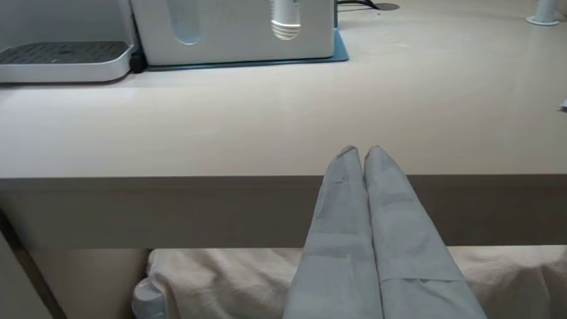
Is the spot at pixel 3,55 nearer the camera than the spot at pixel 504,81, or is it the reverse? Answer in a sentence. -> Between the spot at pixel 3,55 and the spot at pixel 504,81, the one closer to the camera is the spot at pixel 504,81.
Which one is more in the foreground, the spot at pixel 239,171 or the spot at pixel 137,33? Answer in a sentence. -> Of the spot at pixel 239,171 and the spot at pixel 137,33, nearest the camera position is the spot at pixel 239,171.
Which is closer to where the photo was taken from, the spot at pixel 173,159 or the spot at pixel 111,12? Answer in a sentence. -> Between the spot at pixel 173,159 and the spot at pixel 111,12, the one closer to the camera is the spot at pixel 173,159.
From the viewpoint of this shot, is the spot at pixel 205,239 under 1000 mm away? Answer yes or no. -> yes
